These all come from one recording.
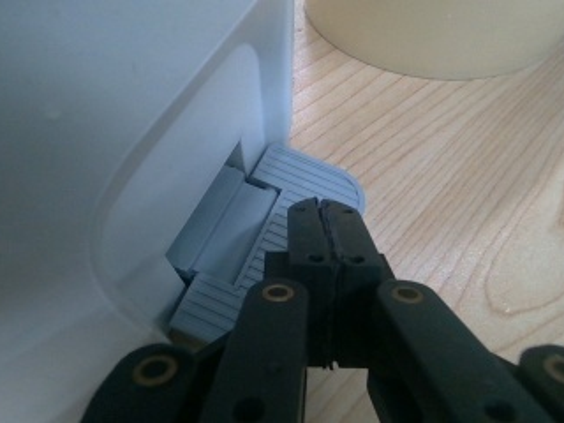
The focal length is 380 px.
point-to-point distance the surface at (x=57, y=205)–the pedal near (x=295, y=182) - 8.9 cm
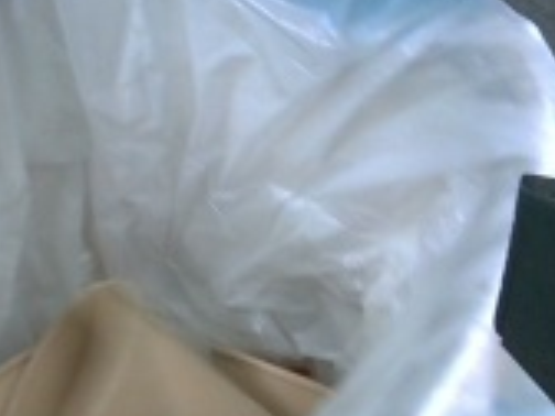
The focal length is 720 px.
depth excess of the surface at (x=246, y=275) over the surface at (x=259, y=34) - 9.2 cm
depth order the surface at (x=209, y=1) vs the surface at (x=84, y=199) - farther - the surface at (x=84, y=199)
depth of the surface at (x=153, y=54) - 26.2 cm
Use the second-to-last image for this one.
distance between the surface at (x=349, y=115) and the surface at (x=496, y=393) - 12.8 cm
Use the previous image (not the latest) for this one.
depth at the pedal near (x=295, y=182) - 12.9 cm
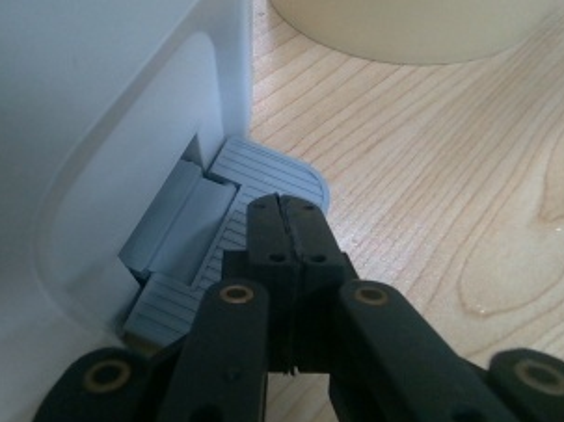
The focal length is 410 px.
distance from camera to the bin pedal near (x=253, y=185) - 12.7 cm
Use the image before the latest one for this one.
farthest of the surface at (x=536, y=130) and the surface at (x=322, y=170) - the surface at (x=322, y=170)
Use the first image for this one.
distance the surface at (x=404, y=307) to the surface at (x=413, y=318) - 0.3 cm
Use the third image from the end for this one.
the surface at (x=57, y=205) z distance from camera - 4.6 cm
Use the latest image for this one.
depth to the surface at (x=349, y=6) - 15.7 cm
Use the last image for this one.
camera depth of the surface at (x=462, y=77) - 17.0 cm
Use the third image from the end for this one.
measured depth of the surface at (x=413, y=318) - 6.3 cm
